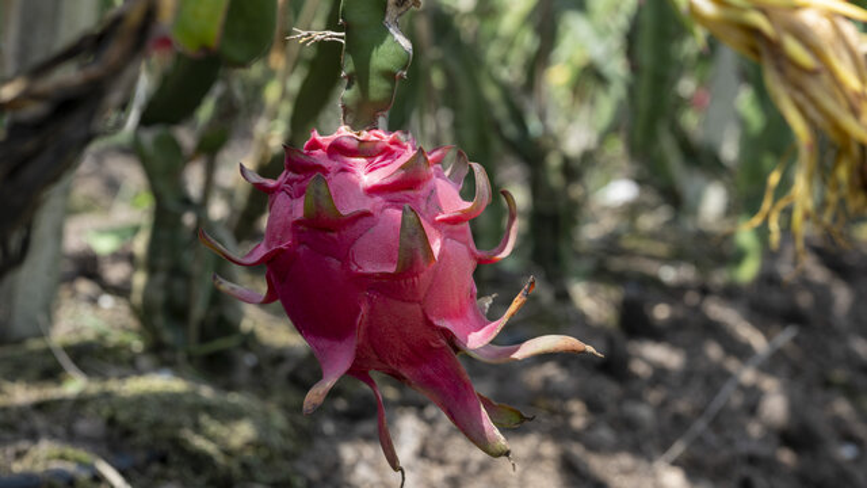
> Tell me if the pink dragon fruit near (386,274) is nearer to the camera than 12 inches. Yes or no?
No.
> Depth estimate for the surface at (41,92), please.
19.4 inches.
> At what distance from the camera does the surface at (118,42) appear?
19.5 inches.
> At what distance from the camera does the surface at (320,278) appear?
20.1 inches.
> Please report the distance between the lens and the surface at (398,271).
19.6 inches.
